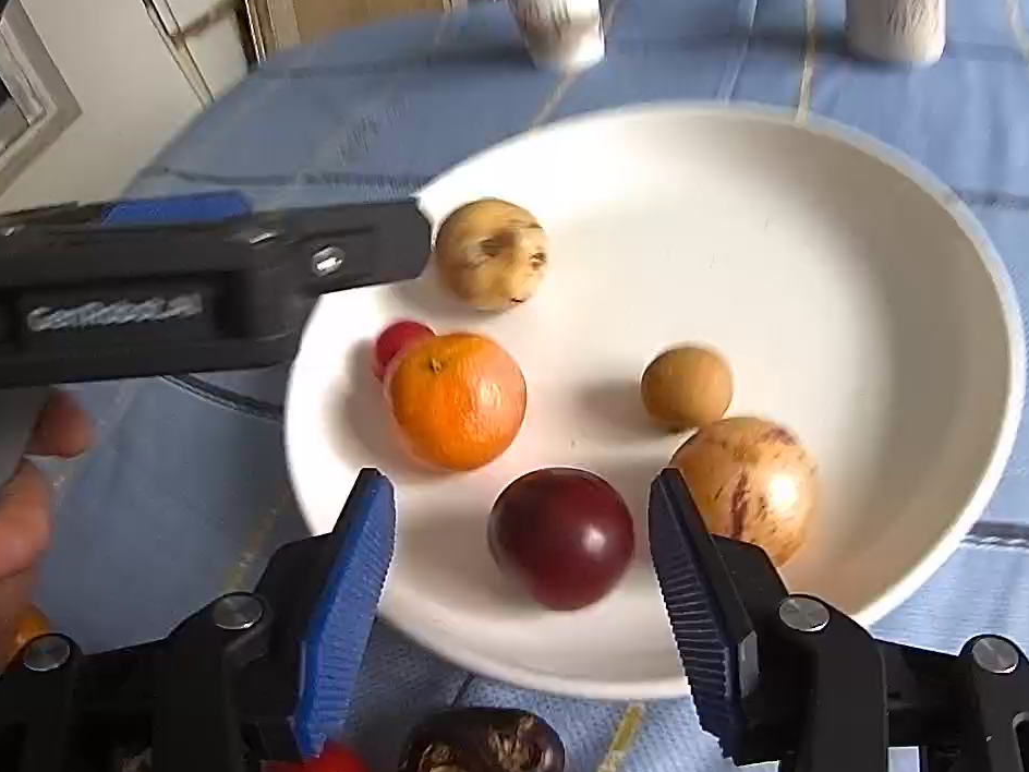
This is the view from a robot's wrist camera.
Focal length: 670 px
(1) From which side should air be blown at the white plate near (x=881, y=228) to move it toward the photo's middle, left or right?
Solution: Right.
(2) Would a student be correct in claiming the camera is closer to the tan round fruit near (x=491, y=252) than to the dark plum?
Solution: No.
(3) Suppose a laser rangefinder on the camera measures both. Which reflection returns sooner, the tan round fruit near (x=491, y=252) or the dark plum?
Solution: The dark plum.
